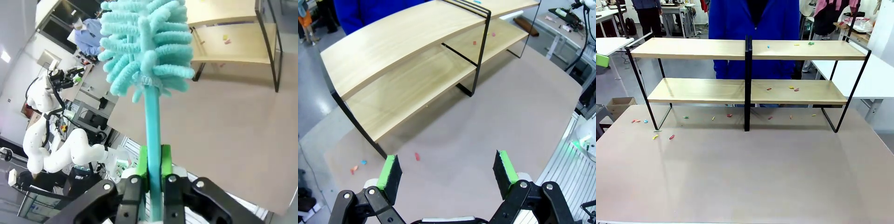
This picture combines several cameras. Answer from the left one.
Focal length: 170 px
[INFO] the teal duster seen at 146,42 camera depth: 101 millimetres
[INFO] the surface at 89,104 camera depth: 3328 millimetres
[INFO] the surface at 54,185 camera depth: 2333 millimetres
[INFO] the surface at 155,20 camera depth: 99 millimetres
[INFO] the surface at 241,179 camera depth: 480 millimetres
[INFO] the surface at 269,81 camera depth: 523 millimetres
